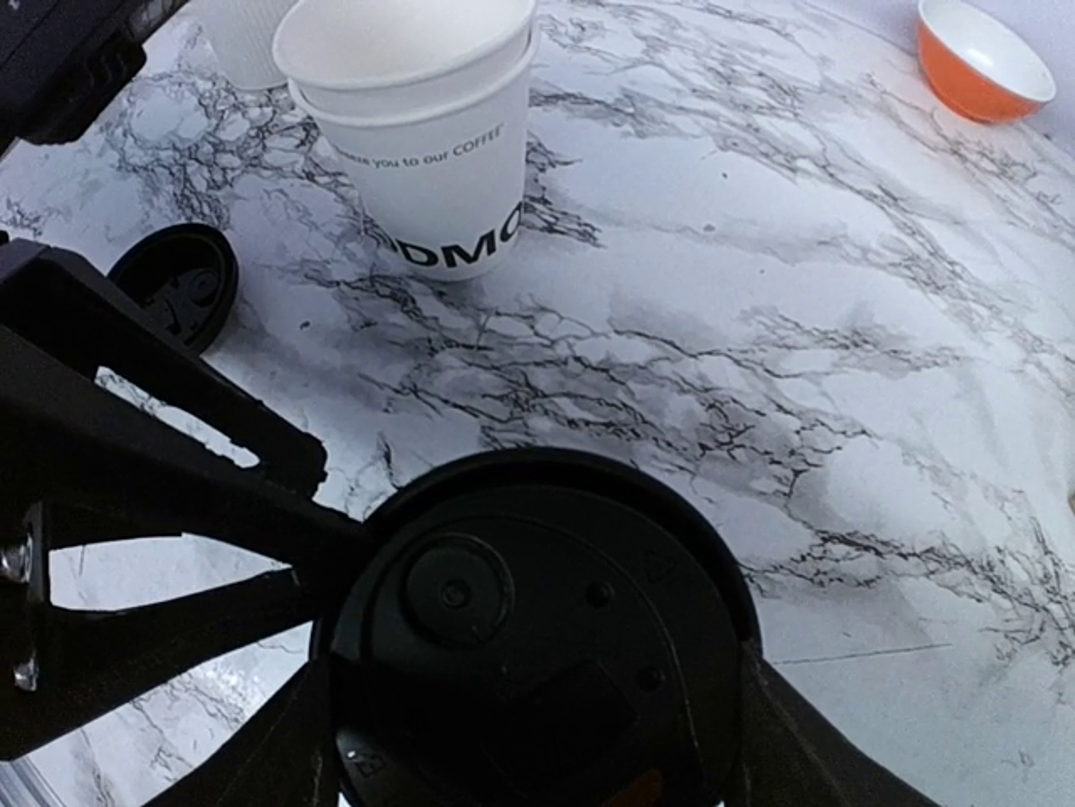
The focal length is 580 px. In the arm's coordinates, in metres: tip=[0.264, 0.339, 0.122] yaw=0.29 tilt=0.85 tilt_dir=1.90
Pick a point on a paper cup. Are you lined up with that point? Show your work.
Paper cup: at (439, 175)
Where the gripper would land if lowered straight down: (530, 692)
Offset right in the picture ~ -0.030 m
Offset up in the picture ~ 0.155 m
Picture right, in the arm's axes = (cos(yaw), sin(yaw)) = (cos(0.29), sin(0.29)) = (0.958, 0.286)
Picture up, in the arm's axes = (-sin(yaw), cos(yaw)) = (-0.286, 0.958)
Move = offset right * picture right + offset up * picture up = -0.030 * (0.958, 0.286) + 0.155 * (-0.286, 0.958) = (-0.073, 0.140) m
Goal = tip + move = (0.264, 0.339) + (-0.073, 0.140) = (0.191, 0.479) m
Length of the move = sqrt((-0.073)**2 + 0.140**2) = 0.158 m
Lined up (within 0.02 m)? 0.158 >= 0.02, so no
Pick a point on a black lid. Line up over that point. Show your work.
Black lid: at (180, 273)
Where the gripper would land if lowered straight down: (530, 692)
Offset right in the picture ~ -0.191 m
Offset up in the picture ~ 0.182 m
Picture right, in the arm's axes = (cos(yaw), sin(yaw)) = (cos(0.29), sin(0.29)) = (0.958, 0.286)
Picture up, in the arm's axes = (-sin(yaw), cos(yaw)) = (-0.286, 0.958)
Move = offset right * picture right + offset up * picture up = -0.191 * (0.958, 0.286) + 0.182 * (-0.286, 0.958) = (-0.235, 0.120) m
Goal = tip + move = (0.264, 0.339) + (-0.235, 0.120) = (0.029, 0.459) m
Length of the move = sqrt((-0.235)**2 + 0.120**2) = 0.264 m
Lined up already (within 0.02 m)? 0.264 >= 0.02, so no
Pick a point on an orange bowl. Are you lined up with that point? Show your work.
Orange bowl: at (968, 68)
Where the gripper would land if lowered straight down: (530, 692)
Offset right in the picture ~ 0.283 m
Offset up in the picture ~ 0.298 m
Picture right, in the arm's axes = (cos(yaw), sin(yaw)) = (cos(0.29), sin(0.29)) = (0.958, 0.286)
Picture up, in the arm's axes = (-sin(yaw), cos(yaw)) = (-0.286, 0.958)
Move = offset right * picture right + offset up * picture up = 0.283 * (0.958, 0.286) + 0.298 * (-0.286, 0.958) = (0.186, 0.366) m
Goal = tip + move = (0.264, 0.339) + (0.186, 0.366) = (0.450, 0.705) m
Length of the move = sqrt(0.186**2 + 0.366**2) = 0.411 m
Lined up (within 0.02 m)? 0.411 >= 0.02, so no
